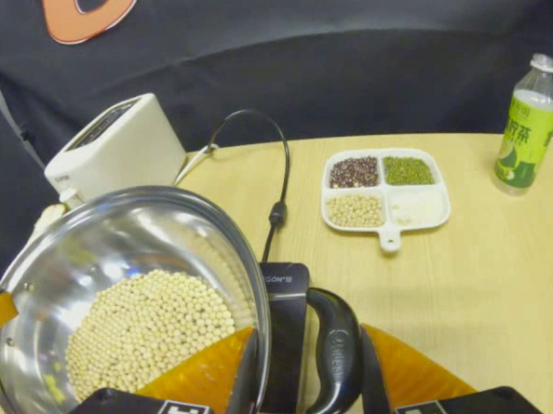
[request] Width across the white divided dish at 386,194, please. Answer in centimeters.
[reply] About 16.4 cm.
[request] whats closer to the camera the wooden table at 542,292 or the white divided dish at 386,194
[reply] The wooden table.
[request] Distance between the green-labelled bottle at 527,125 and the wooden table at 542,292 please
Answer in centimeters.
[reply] About 21.7 cm.
